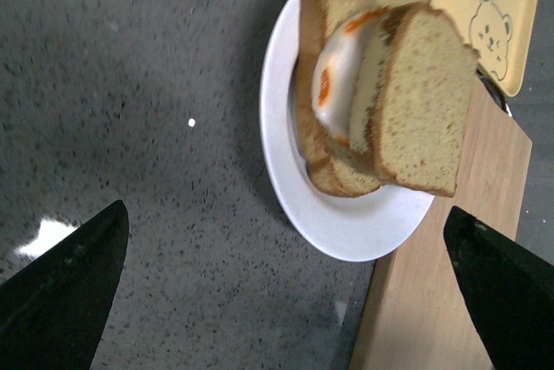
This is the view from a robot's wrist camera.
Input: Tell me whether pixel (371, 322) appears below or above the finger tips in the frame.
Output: Below.
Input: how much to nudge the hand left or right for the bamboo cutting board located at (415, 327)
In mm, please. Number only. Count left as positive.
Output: -134
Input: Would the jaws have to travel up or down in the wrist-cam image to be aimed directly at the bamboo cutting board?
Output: down
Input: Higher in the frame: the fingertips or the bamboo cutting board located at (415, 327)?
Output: The fingertips.
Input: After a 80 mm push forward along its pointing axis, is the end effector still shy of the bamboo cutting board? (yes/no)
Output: Yes.
